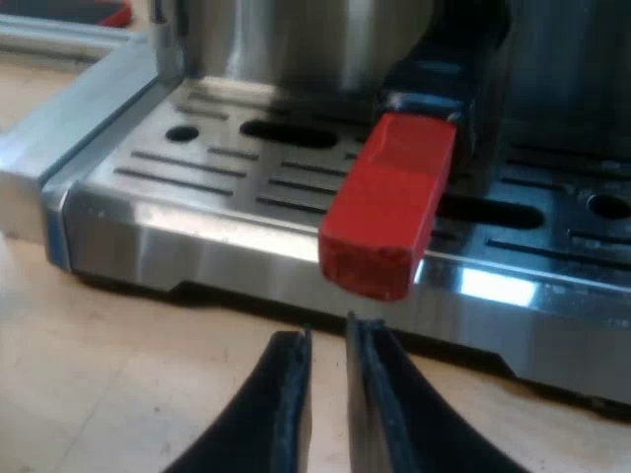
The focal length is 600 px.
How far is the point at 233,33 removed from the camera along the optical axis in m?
0.35

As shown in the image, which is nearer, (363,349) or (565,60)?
(363,349)

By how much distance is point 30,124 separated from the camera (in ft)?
1.18

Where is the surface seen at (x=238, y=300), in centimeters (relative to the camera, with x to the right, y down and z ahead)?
(-4.6, 2.8, 31.9)

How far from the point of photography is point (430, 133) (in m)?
0.15

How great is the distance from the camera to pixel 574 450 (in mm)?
250

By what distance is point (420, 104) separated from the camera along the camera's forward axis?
154mm

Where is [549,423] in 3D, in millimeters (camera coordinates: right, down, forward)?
(96, 75, 260)

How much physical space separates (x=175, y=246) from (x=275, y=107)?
0.370 feet

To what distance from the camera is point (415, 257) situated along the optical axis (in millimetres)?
125

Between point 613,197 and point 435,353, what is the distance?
0.359ft

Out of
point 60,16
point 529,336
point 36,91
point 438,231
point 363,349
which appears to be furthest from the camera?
point 60,16

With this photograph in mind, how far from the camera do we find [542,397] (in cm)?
26.9

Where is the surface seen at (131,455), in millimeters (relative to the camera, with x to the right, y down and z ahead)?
(-81, 88, 256)

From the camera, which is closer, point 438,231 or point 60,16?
point 438,231

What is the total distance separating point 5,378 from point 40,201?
88 millimetres

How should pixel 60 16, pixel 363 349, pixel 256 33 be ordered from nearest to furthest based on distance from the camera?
1. pixel 363 349
2. pixel 256 33
3. pixel 60 16

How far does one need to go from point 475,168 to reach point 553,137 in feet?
0.16

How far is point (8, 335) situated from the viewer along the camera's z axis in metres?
0.31

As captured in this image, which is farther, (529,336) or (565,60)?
(565,60)

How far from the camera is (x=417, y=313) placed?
26.1 cm

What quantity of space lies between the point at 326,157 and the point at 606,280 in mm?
146

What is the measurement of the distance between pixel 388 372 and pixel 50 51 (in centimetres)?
51.8
